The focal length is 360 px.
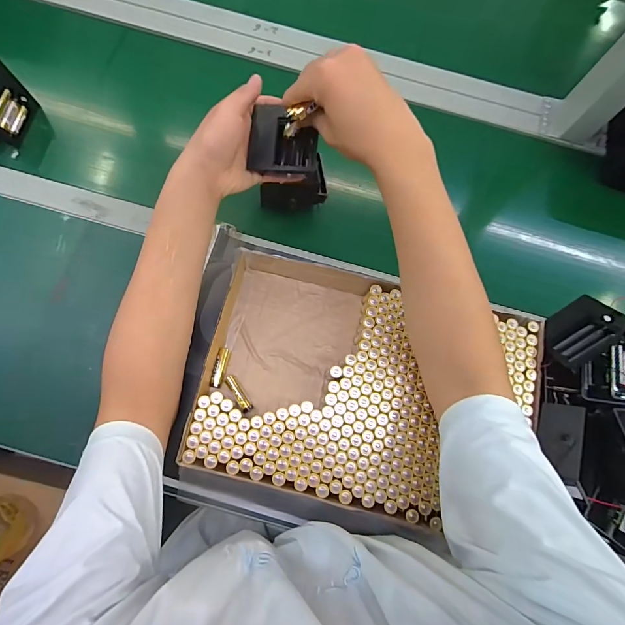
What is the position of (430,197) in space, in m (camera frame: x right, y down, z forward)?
(0.105, -0.102, 0.331)

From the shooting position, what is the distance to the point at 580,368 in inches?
17.18

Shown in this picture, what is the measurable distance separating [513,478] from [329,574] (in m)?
0.182

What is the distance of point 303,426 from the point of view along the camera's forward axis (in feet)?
1.295

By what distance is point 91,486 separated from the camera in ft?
0.926

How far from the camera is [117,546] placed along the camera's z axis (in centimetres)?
26.1

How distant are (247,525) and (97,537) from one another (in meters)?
0.255

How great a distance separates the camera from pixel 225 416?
389 millimetres

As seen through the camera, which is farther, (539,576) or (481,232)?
(481,232)

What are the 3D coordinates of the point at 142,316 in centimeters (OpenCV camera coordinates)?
(-17.2, 0.5, 35.9)

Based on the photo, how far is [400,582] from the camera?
0.847 feet

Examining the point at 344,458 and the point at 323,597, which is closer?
the point at 323,597

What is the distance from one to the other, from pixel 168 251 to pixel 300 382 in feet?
0.712

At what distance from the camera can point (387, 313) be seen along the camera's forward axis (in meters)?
0.438

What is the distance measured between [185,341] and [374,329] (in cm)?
21.7

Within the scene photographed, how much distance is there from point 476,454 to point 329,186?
1.338ft

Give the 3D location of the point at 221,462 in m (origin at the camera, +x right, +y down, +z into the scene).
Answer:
(-0.097, 0.159, 0.377)

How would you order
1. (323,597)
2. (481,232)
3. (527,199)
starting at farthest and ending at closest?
(481,232) > (527,199) > (323,597)

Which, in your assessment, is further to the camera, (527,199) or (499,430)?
(527,199)

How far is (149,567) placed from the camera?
0.949ft

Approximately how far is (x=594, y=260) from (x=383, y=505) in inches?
18.81

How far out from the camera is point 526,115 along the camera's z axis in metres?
0.635

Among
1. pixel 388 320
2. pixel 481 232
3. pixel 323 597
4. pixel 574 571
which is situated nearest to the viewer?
pixel 574 571
